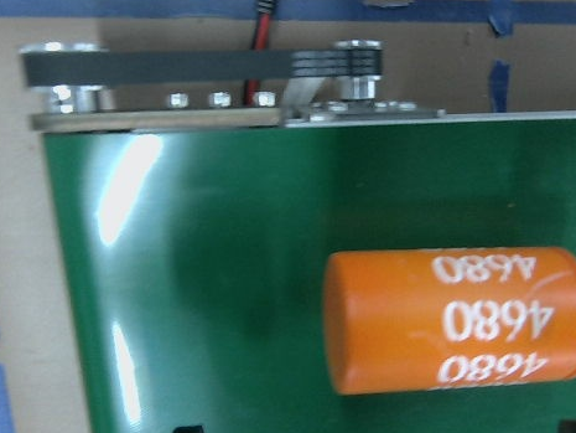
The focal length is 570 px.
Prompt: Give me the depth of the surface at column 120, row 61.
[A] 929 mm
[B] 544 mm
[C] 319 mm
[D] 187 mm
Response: D

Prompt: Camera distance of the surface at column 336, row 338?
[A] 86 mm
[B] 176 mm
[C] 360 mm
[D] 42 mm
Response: B

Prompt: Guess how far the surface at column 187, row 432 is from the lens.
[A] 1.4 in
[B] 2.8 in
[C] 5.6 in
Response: C

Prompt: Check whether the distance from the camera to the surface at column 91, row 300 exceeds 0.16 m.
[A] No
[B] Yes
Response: B

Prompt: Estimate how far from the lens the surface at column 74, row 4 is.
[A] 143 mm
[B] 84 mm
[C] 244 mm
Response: C

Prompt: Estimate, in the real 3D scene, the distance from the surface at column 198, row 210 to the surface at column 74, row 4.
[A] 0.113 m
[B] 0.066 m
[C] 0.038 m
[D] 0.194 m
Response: A

